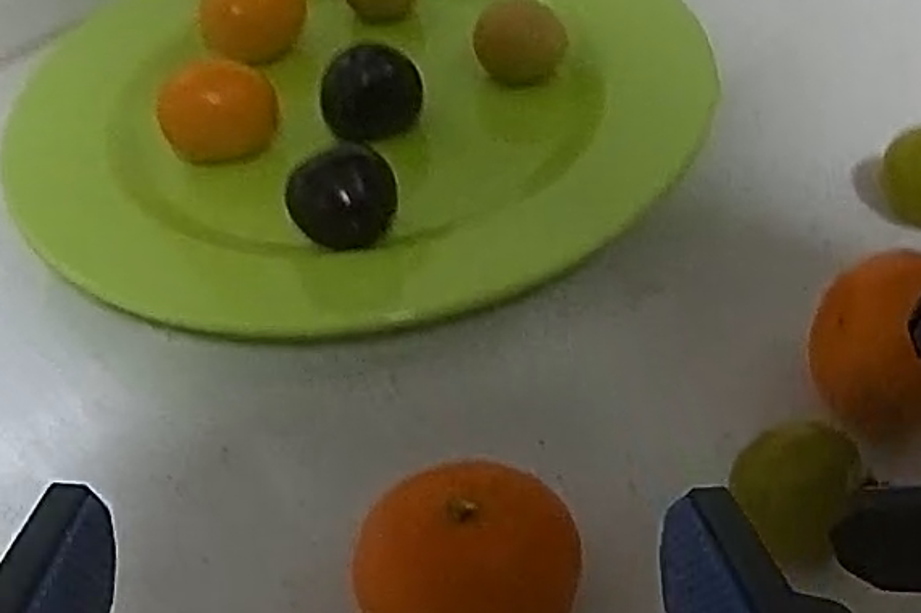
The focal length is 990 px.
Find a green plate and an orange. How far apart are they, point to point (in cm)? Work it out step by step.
Green plate: at (510, 181), depth ≈ 27.4 cm
Orange: at (465, 560), depth ≈ 16.0 cm
Gap in the image plane ≈ 7.4 cm
Depth gap = 27.4 − 16.0 = 11.4 cm
Total distance = √(gap in the image plane² + depth gap²) = √(7.4² + 11.4²) = 13.6 cm
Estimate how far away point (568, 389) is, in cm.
22.5
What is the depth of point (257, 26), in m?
0.320
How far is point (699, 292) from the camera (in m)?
0.242
